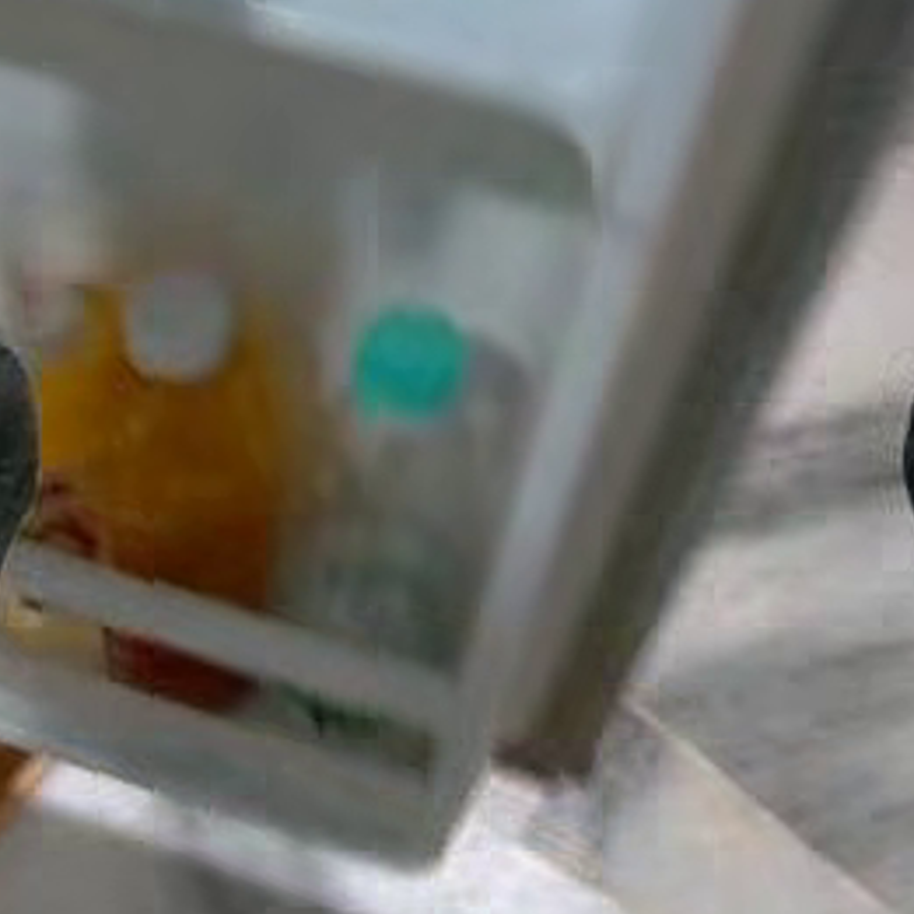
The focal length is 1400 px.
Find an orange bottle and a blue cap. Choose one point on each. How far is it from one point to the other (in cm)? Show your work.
Orange bottle: pixel (162, 397), depth ≈ 40.0 cm
Blue cap: pixel (414, 355), depth ≈ 37.2 cm
Difference in the image plane ≈ 7.2 cm
Depth difference = 40.0 - 37.2 = 2.8 cm
Distance = √(difference in the image plane² + depth difference²) = √(7.2² + 2.8²) = 7.7 cm
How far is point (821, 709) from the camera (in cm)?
89.4
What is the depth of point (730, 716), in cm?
88.2
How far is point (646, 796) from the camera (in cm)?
84.2
